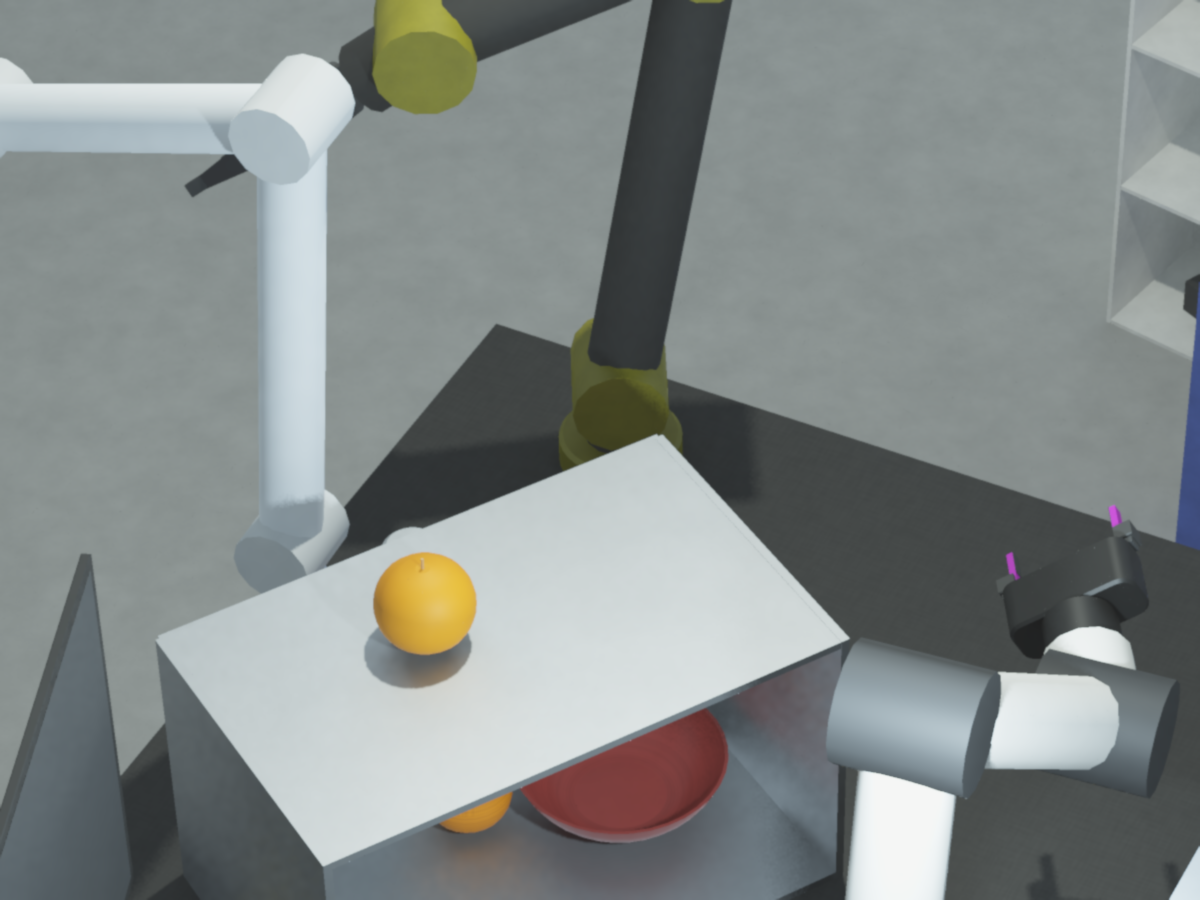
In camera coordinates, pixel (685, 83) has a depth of 12.3 ft.
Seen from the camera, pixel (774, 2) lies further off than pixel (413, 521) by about 6.1 ft.
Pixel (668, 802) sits 12.2 ft from the camera.
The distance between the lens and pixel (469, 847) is 12.1 ft.
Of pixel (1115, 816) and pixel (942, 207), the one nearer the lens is pixel (1115, 816).
